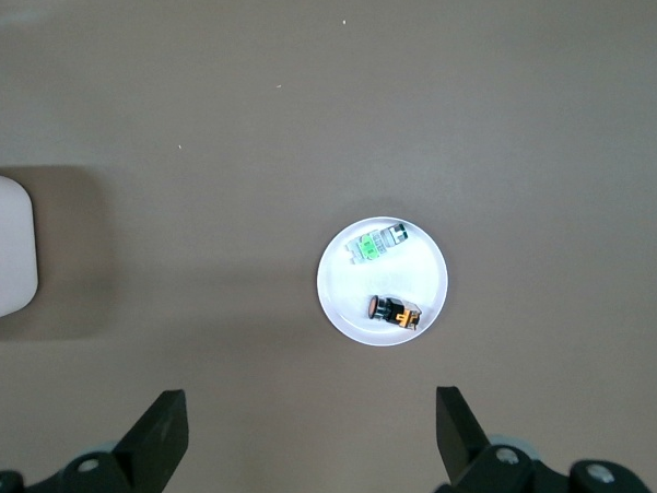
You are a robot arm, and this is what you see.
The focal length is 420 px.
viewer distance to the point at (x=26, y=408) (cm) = 65.0
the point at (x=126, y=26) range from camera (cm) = 60.4
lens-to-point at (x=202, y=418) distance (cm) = 64.0
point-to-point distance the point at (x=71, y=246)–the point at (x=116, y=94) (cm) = 23.2
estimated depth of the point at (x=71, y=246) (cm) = 63.0
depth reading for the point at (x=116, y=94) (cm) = 61.1
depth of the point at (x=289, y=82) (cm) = 60.0
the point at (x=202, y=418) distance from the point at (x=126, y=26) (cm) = 58.3
